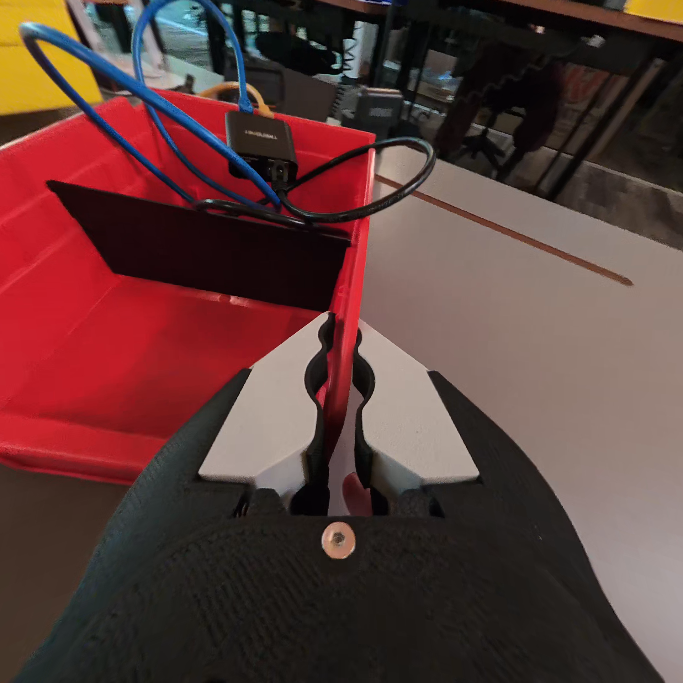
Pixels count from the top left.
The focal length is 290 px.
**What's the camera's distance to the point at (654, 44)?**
The depth is 38.3 inches.

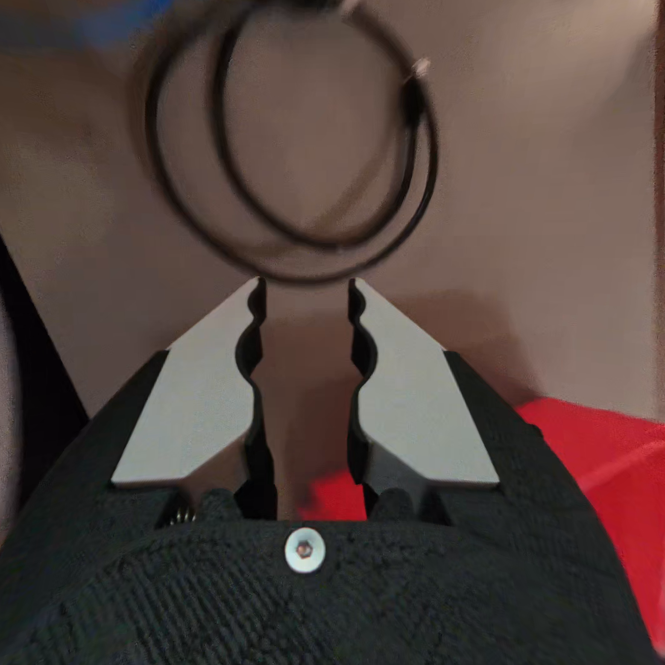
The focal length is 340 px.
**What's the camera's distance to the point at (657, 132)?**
The depth is 15.1 inches.

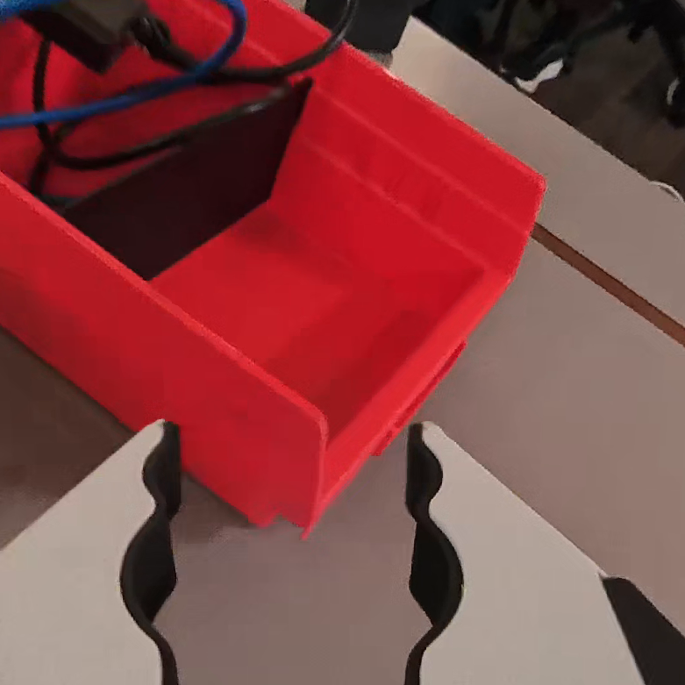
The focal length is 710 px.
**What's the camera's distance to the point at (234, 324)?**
The depth is 15.2 inches.

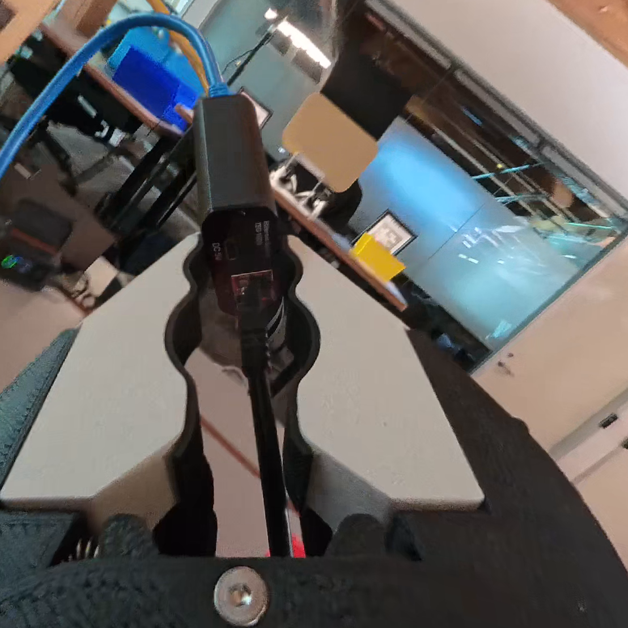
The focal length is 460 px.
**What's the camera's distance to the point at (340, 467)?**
The depth is 2.8 inches.

